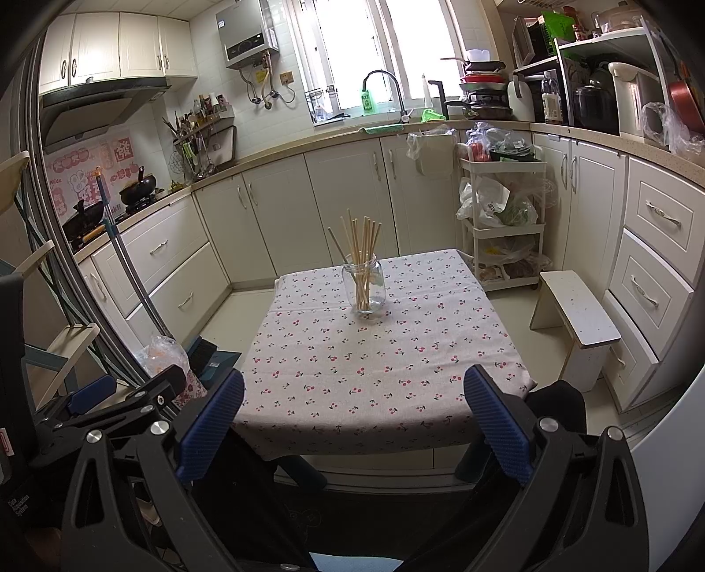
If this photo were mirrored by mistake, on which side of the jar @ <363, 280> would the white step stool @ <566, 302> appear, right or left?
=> Left
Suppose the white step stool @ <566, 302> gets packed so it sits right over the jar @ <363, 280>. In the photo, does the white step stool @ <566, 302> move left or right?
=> Left
